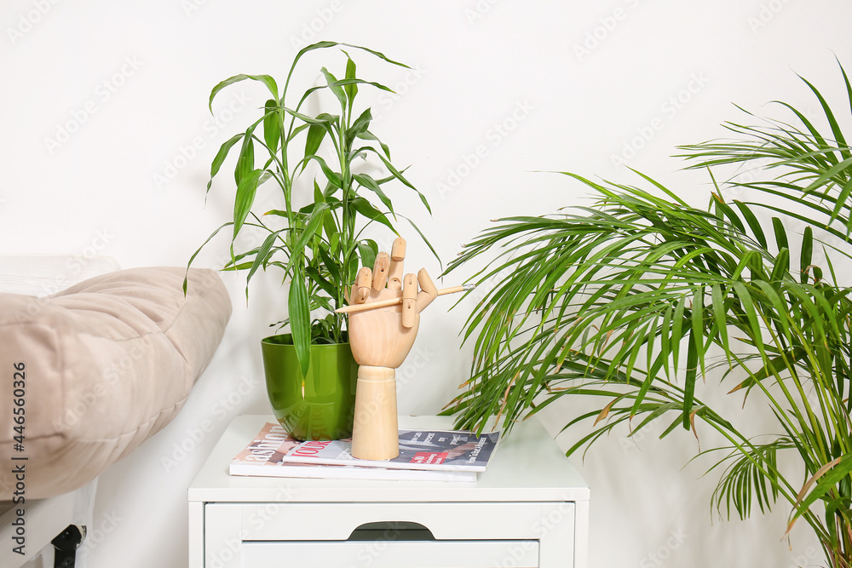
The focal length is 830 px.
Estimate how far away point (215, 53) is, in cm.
117.5
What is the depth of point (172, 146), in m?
1.182
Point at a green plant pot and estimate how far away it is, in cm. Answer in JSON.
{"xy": [312, 391], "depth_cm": 95.6}
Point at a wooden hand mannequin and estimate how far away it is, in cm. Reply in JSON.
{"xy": [382, 347], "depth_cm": 90.5}
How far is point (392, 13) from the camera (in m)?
1.178
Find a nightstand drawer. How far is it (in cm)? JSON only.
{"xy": [394, 513], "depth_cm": 85.5}
